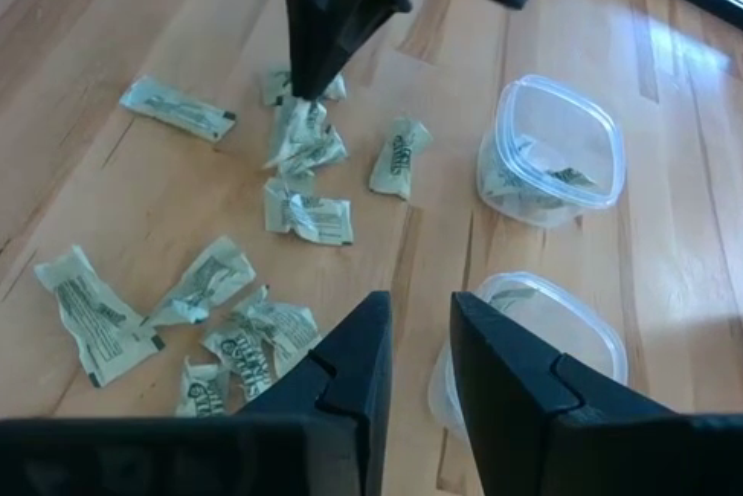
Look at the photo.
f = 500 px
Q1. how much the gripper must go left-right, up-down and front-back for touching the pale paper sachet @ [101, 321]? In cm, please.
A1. 13.8 centimeters to the left, 5.8 centimeters down and 9.7 centimeters forward in the gripper frame.

